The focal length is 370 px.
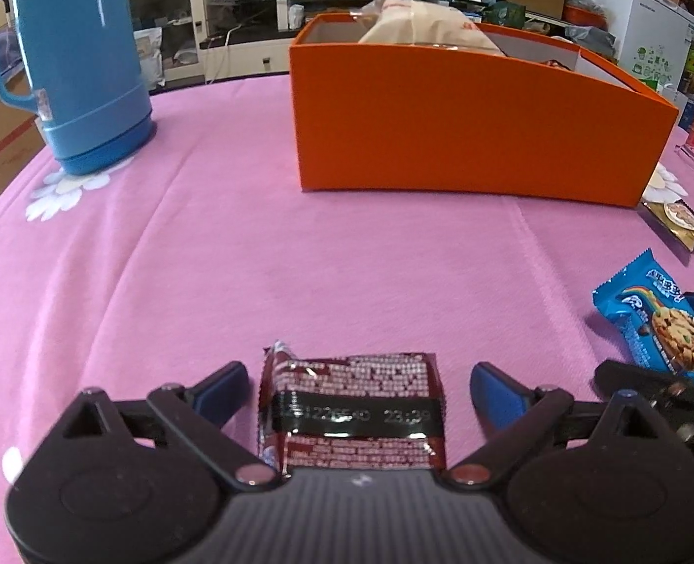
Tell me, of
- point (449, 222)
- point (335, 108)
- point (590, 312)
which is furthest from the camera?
point (449, 222)

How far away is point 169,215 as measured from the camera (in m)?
0.242

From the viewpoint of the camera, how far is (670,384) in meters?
0.101

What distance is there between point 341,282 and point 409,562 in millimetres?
160

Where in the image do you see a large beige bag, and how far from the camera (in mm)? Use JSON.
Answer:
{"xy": [422, 24], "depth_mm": 195}

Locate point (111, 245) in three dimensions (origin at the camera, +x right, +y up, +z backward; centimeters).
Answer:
(-16.8, 2.5, -22.3)

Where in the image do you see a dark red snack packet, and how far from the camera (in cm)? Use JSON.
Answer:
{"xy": [350, 411], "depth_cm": 11.5}

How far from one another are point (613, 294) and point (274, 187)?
0.761ft

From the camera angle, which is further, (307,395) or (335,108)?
(335,108)

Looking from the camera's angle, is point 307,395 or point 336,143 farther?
point 336,143

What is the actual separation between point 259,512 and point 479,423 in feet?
0.378

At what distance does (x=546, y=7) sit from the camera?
117.6cm

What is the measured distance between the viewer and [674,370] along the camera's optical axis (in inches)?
4.87

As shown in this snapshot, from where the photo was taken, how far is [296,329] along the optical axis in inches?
6.95

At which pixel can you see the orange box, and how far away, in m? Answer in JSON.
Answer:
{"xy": [471, 115], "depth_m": 0.203}

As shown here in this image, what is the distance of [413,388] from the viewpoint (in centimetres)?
12.0

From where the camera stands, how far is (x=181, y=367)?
0.162 metres

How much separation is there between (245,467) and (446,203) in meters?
0.218

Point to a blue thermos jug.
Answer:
(74, 58)

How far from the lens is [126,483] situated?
51 mm

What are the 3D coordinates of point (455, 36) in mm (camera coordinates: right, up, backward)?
(69, 162, -195)
